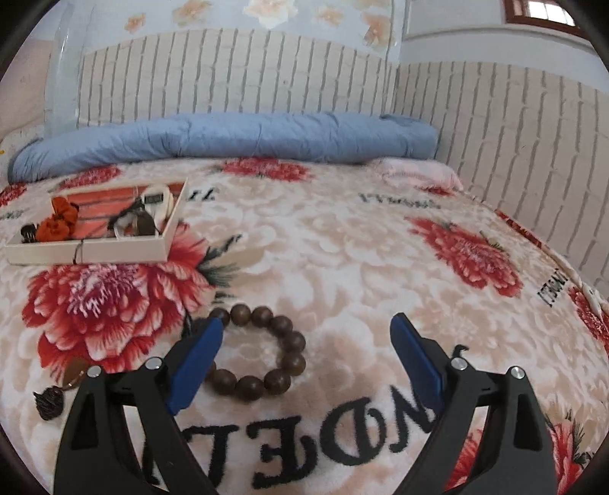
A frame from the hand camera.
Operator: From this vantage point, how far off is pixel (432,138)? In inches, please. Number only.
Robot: 32.2
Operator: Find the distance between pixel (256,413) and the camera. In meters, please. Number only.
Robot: 0.128
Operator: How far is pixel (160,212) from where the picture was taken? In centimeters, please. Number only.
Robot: 29.7
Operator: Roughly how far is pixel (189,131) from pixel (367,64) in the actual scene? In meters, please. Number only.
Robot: 1.061
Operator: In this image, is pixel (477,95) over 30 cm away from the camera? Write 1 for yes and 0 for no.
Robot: 1
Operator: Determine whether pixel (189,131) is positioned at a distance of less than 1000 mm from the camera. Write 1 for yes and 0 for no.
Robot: 1
